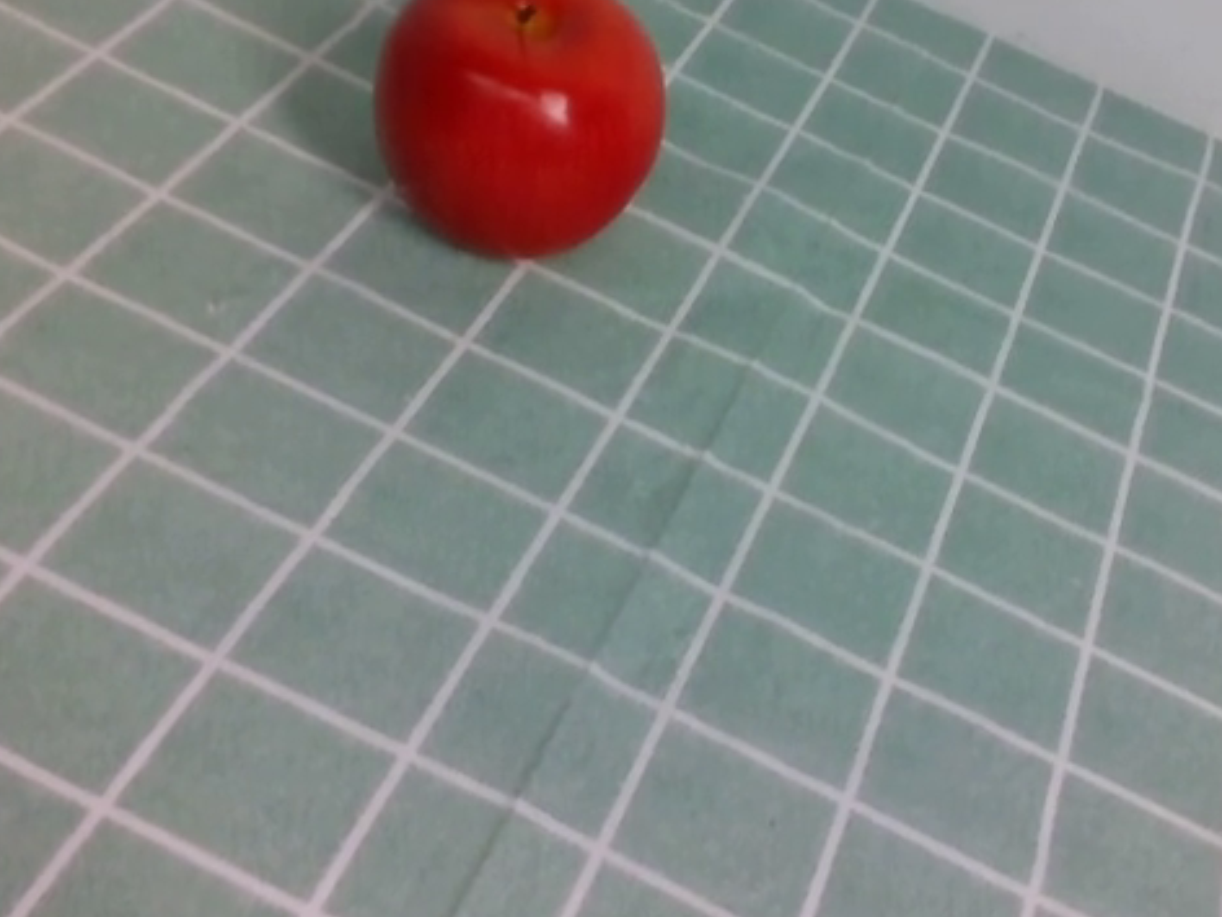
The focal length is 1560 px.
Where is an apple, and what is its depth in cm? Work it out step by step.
Location: (521, 97)
Opposite edges: (376, 107), (664, 107)
Size in the image = 664 − 376 = 288 px
Actual size ≈ 8.0 cm
Distance from the camera = focal length × actual size ÷ size in the image = 1560 × 8.0 ÷ 288 = 43.3 cm
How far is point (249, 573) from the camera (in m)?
0.367
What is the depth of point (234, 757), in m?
0.336
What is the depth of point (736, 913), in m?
0.345
